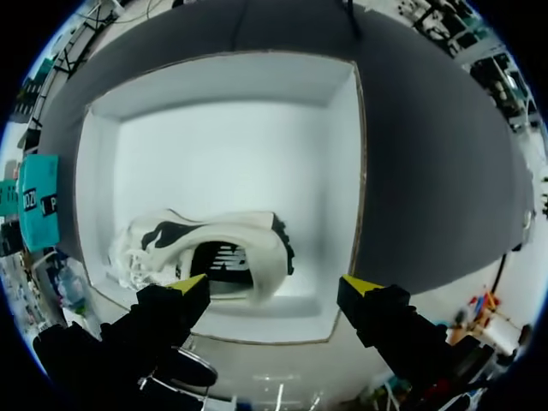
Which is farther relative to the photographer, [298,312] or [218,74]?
[298,312]

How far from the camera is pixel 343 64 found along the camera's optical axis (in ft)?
0.394

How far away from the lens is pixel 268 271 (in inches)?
5.86

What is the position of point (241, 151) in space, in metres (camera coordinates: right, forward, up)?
(-0.044, 0.232, 0.079)

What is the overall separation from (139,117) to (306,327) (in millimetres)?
410

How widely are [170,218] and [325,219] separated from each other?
0.218 m

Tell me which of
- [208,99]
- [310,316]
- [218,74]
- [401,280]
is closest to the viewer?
[218,74]

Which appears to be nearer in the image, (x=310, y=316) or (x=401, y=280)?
(x=310, y=316)

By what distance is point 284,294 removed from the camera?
0.255m

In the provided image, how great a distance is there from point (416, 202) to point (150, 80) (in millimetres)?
429

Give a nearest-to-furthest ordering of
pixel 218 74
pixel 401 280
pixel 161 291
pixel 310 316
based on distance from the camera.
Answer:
pixel 161 291 → pixel 218 74 → pixel 310 316 → pixel 401 280

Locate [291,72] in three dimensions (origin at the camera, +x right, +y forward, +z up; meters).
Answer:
(0.018, 0.149, 0.144)

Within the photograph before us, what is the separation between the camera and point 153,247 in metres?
0.167

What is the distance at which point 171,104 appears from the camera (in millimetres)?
217

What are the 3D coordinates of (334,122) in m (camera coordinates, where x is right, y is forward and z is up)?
(0.077, 0.203, 0.113)

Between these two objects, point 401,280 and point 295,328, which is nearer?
point 295,328

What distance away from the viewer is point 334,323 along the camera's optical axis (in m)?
0.156

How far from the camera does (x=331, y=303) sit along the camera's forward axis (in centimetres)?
17.4

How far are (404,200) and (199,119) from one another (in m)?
0.344

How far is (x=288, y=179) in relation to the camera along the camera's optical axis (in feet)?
0.773

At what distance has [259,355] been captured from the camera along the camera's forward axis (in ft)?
0.909

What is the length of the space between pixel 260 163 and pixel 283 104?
9.2 cm

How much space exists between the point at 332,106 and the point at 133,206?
0.345 metres
